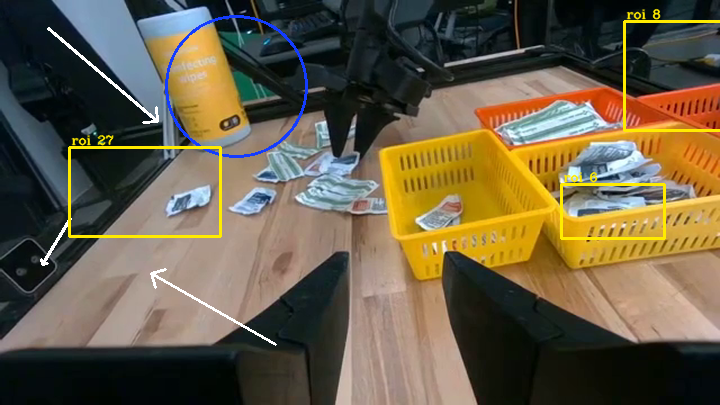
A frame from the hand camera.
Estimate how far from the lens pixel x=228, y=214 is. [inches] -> 17.2
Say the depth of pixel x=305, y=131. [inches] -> 24.7
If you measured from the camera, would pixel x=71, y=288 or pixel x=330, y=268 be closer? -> pixel x=330, y=268
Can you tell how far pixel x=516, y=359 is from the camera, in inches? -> 2.6
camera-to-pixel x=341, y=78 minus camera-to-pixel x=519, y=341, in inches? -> 13.4
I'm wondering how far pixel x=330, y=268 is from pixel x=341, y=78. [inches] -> 13.7
